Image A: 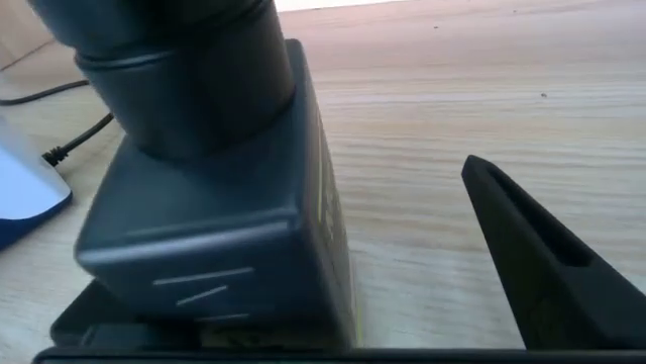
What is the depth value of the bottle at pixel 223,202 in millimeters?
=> around 49 mm
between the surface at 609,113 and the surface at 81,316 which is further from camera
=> the surface at 609,113
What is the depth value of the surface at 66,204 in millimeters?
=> around 215 mm
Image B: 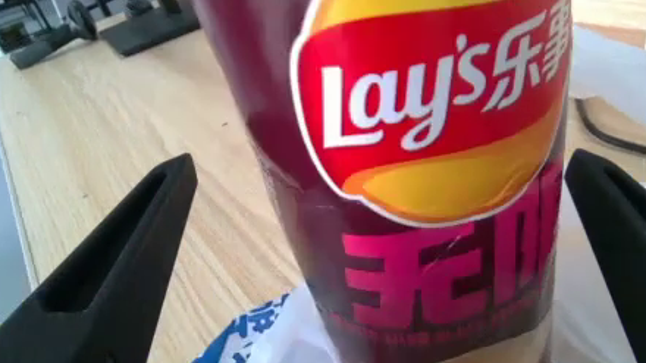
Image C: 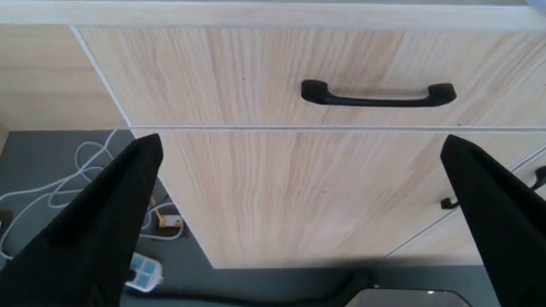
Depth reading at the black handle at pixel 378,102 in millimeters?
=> around 276 mm
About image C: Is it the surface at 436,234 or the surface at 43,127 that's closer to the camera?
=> the surface at 436,234
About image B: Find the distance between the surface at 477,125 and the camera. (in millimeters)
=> around 73 mm
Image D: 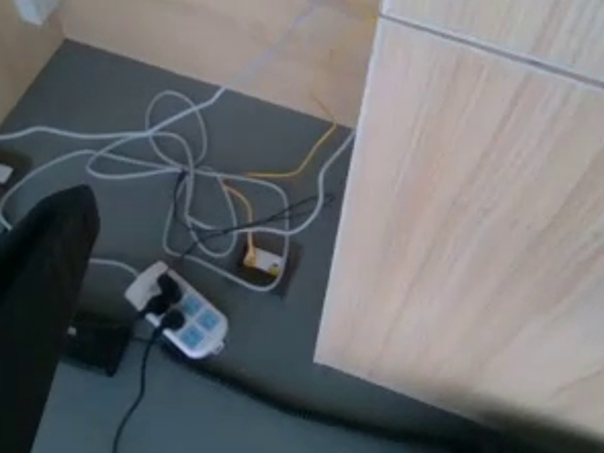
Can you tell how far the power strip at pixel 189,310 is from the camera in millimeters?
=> around 983 mm
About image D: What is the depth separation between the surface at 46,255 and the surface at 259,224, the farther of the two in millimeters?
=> around 957 mm
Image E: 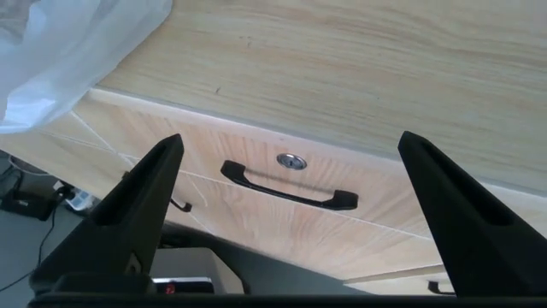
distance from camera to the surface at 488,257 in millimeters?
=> around 69 mm
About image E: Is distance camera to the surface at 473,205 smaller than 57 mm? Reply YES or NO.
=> NO
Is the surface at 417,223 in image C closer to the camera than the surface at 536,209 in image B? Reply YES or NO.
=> NO
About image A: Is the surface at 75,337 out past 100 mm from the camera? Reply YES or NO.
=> NO
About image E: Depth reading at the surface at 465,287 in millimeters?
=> around 79 mm
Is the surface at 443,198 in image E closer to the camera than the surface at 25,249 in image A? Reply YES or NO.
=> YES
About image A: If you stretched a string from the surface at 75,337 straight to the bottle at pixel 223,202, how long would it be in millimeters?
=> around 42 mm
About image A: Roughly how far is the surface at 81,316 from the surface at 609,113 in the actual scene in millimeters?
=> around 246 mm
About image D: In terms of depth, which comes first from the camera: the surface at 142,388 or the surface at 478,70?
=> the surface at 478,70
